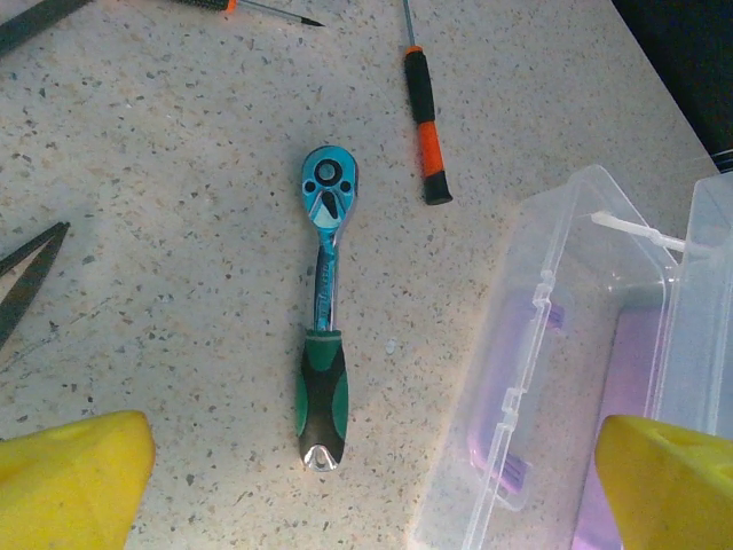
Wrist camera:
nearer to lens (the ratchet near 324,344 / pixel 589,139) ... The ratchet near 324,344.
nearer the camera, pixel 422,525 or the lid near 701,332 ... The lid near 701,332.
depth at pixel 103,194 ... 17.3 centimeters.
